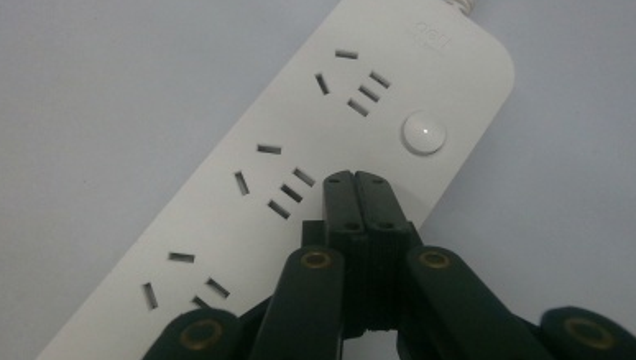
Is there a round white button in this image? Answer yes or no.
Yes
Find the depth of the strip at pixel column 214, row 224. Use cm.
Depth: 10.8 cm.
